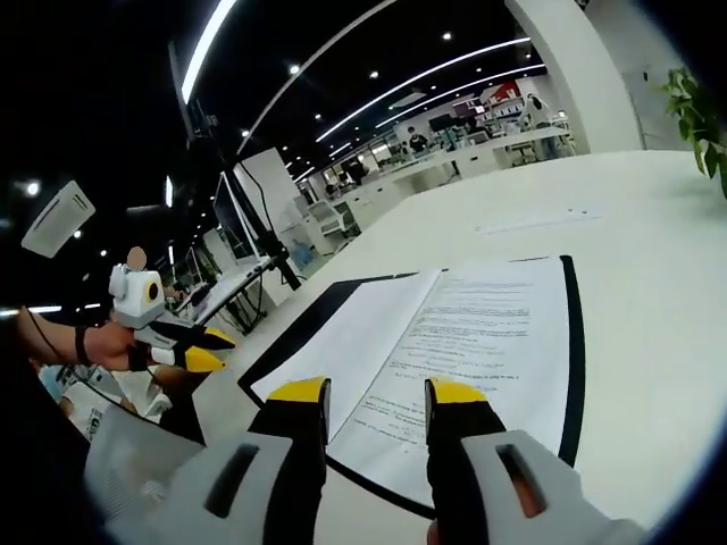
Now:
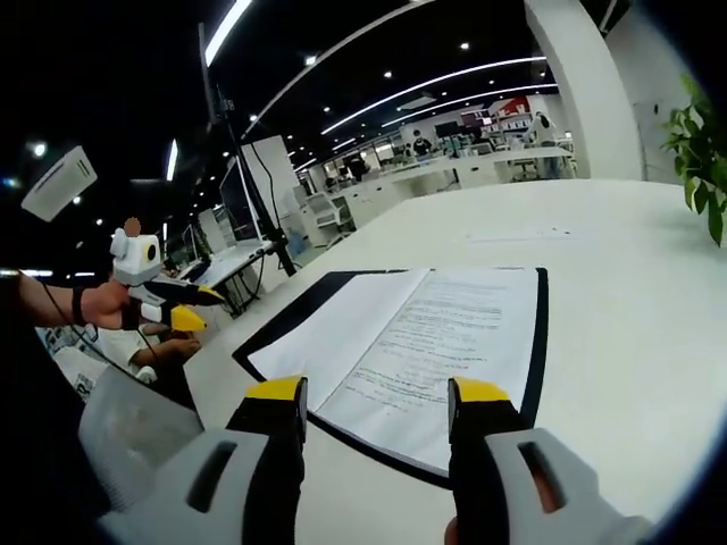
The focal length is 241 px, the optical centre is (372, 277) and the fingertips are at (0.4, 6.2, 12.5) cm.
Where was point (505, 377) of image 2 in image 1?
[541, 394]
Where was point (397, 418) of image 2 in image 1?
[416, 456]
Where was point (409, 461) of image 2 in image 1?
[428, 505]
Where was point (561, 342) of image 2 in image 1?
[600, 341]
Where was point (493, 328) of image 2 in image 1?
[521, 335]
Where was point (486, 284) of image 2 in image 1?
[507, 281]
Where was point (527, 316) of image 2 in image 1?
[558, 314]
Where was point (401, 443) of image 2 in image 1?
[421, 486]
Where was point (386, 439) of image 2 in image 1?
[404, 483]
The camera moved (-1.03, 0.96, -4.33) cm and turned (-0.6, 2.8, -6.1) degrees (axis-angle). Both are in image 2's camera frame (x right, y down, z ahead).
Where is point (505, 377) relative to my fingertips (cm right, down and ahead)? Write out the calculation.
Match in image 1: (541, 394)
Lens distortion: too large to triangulate
Depth ≈ 18.0 cm
Right of the camera ≈ 12.0 cm
Down from the camera ≈ 9.0 cm
From the fingertips = (right, down, depth) - fingertips = (12.0, 9.0, 18.0) - (0.4, 6.2, 12.5) = (11.6, 2.8, 5.5) cm
Between the fingers? no
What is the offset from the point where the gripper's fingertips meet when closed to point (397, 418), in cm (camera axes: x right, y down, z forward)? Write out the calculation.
Match in image 1: (416, 456)
Lens distortion: too large to triangulate
Depth ≈ 18.6 cm
Right of the camera ≈ 2.2 cm
Down from the camera ≈ 12.5 cm
From the fingertips = (right, down, depth) - fingertips = (2.2, 12.5, 18.6) - (0.4, 6.2, 12.5) = (1.8, 6.3, 6.1) cm
Between the fingers? no
